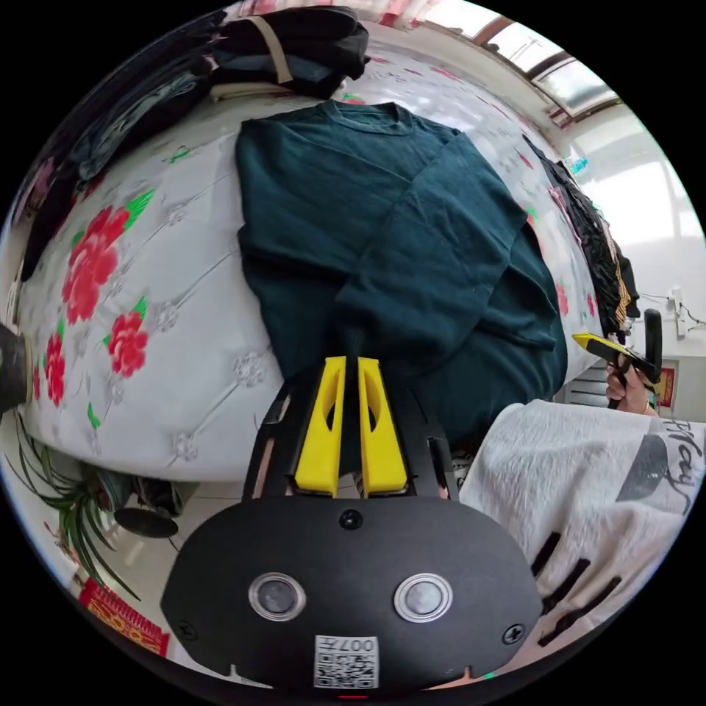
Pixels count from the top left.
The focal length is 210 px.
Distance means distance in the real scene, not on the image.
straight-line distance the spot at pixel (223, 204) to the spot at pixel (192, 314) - 17.6 cm
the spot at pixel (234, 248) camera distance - 22.9 cm
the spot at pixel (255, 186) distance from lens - 20.9 cm
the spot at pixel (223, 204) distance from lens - 22.0 cm
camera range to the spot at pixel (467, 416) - 29.0 cm
